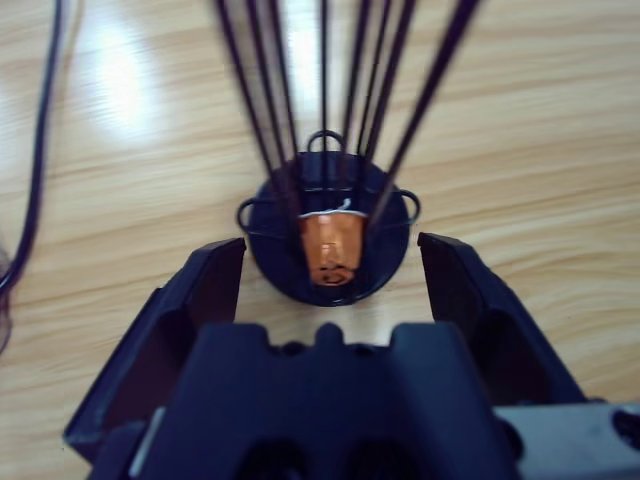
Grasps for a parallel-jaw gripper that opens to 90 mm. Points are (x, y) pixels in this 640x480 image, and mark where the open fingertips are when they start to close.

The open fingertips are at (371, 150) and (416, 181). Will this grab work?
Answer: No

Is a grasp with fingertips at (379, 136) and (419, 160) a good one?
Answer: No

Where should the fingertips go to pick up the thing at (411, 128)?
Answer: [[392, 189], [407, 113]]

